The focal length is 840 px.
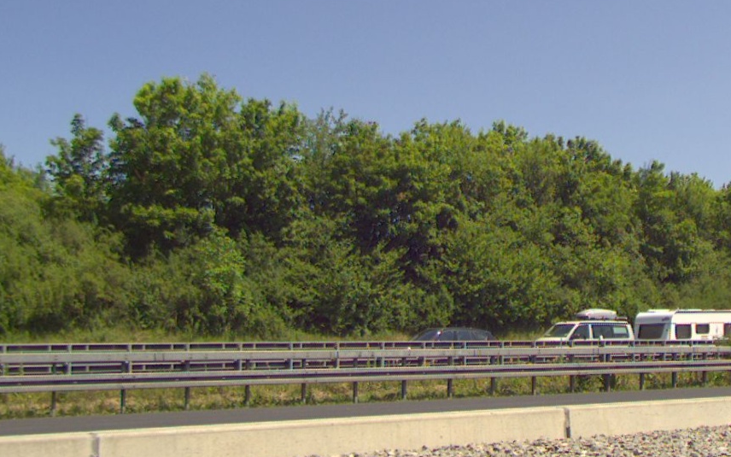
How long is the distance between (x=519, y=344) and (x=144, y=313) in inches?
924

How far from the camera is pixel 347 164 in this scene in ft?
154

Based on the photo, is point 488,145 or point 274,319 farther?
point 488,145

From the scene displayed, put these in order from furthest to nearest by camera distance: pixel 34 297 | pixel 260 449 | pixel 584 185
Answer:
1. pixel 584 185
2. pixel 34 297
3. pixel 260 449

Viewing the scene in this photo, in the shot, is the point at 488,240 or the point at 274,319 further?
the point at 488,240

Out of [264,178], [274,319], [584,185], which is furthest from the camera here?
[584,185]

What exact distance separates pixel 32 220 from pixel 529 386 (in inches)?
1119

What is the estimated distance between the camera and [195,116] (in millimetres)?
48864

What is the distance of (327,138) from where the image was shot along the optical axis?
1969 inches

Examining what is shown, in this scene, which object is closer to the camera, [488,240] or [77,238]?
[77,238]

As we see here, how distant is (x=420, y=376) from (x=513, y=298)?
86.2 ft

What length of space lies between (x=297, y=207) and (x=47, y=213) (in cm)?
1249

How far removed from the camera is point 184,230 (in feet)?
147

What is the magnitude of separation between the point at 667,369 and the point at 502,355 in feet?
20.4

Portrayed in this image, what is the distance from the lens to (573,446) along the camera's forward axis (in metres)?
5.23

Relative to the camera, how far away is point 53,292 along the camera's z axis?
126 ft

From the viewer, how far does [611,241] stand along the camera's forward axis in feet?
184

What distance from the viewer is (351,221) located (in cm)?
4747

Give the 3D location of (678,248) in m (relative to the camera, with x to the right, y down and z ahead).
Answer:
(21.55, 1.25, 56.56)

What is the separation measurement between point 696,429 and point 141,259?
39.3 metres

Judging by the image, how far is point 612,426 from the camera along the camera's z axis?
659cm

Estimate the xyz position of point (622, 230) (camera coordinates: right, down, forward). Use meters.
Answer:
(17.40, 0.10, 55.84)

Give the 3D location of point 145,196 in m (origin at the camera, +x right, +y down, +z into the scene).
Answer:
(-11.42, -1.53, 45.36)
